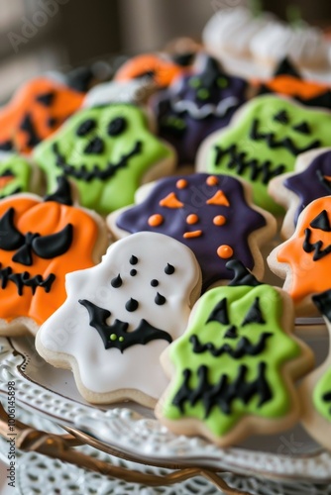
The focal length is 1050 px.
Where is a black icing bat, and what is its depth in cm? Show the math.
Position in the image: (121, 329)
Endpoints: (78, 302), (169, 343)
Apparent size = sqrt((169 - 78)**2 + (343 - 302)**2) = 100 px
Actual size ~ 4.7 cm
Depth = focal length * actual size / apparent size = 1050 * 4.7 / 100 = 49.4 cm
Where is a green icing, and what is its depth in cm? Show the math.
Position in the image: (228, 362)
Endpoints: (206, 426), (264, 285)
Apparent size = sqrt((264 - 206)**2 + (426 - 285)**2) = 152 px
Actual size ~ 6.8 cm
Depth = focal length * actual size / apparent size = 1050 * 6.8 / 152 = 47.0 cm
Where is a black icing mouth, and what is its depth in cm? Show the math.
Position in the image: (95, 169)
Endpoints: (58, 167), (141, 150)
Apparent size = sqrt((141 - 58)**2 + (167 - 150)**2) = 85 px
Actual size ~ 4.8 cm
Depth = focal length * actual size / apparent size = 1050 * 4.8 / 85 = 59.3 cm
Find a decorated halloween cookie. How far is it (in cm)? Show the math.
Position in the image: (235, 363)
Endpoints: (207, 437), (267, 286)
Apparent size = sqrt((267 - 207)**2 + (437 - 286)**2) = 162 px
Actual size ~ 7.1 cm
Depth = focal length * actual size / apparent size = 1050 * 7.1 / 162 = 46.0 cm
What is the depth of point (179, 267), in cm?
51.0
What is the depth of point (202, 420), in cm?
45.7
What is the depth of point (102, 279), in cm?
51.5
